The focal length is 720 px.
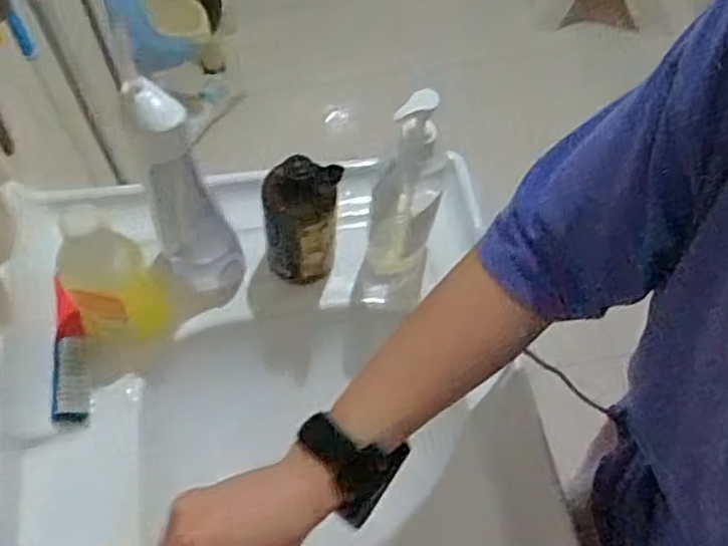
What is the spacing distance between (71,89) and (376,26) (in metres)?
1.32

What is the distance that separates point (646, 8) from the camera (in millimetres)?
1844

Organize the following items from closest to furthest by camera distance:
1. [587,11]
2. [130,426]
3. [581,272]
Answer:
1. [581,272]
2. [130,426]
3. [587,11]

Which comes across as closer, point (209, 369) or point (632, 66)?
point (209, 369)

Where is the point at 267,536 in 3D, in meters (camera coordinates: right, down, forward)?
(-0.058, 0.159, 0.434)

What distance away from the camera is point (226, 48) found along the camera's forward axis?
1.84 m

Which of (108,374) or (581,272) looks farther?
(108,374)

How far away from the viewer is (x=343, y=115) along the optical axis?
6.614 ft

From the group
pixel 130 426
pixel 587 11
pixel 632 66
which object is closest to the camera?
pixel 130 426

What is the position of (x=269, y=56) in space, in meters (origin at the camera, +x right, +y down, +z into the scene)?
(-0.250, -0.572, 1.899)

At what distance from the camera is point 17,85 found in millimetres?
858

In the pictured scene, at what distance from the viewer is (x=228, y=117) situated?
6.017 feet

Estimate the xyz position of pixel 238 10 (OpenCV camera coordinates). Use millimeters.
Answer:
(-325, -680, 1859)

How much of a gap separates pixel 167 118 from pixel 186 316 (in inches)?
9.02

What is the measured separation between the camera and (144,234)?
2.286 feet

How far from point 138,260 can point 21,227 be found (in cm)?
13.7

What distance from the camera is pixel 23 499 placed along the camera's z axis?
58.2 centimetres

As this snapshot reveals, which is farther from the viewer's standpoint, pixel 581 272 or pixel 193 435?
pixel 193 435

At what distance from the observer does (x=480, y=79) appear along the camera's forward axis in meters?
2.10

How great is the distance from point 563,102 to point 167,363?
1.74 meters

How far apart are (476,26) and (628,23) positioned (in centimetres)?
44.4

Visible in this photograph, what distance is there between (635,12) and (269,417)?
5.294 ft

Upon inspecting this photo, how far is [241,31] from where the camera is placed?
1873mm
